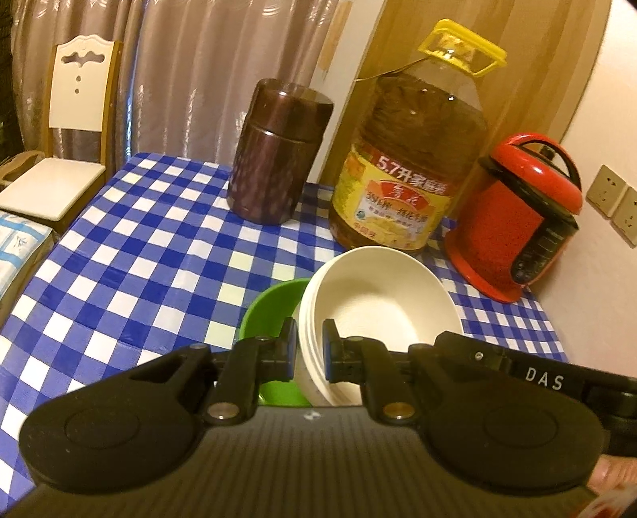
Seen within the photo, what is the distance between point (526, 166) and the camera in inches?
15.04

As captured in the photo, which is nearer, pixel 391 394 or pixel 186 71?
pixel 391 394

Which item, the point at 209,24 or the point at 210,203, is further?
the point at 209,24

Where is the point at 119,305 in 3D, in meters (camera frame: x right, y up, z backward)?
(-0.206, -0.049, -0.261)

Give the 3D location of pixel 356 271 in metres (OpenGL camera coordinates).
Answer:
(0.026, -0.008, -0.207)

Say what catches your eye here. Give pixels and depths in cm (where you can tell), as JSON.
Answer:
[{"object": "green bowl", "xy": [271, 314], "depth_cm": 25.4}, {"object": "white chair", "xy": [58, 158]}, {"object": "brown canister", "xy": [278, 150], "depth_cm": 37.7}, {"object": "large oil bottle", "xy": [411, 158], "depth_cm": 34.1}, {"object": "red pressure cooker", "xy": [519, 219], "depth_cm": 39.7}]

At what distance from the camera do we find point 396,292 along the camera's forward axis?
22.0 cm

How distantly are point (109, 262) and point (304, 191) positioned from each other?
0.369 m

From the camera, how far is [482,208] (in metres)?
0.457

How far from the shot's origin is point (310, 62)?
1.080 meters

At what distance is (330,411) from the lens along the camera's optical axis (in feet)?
0.203

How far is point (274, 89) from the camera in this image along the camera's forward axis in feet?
1.094

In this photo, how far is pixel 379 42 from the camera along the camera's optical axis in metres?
0.390

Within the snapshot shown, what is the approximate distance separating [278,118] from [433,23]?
32.7cm

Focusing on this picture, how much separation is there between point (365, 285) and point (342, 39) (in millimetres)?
693

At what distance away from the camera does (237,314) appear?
31.3 centimetres

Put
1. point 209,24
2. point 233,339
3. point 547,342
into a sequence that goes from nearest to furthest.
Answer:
point 233,339 < point 547,342 < point 209,24

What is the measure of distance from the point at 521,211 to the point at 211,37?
4.328 ft
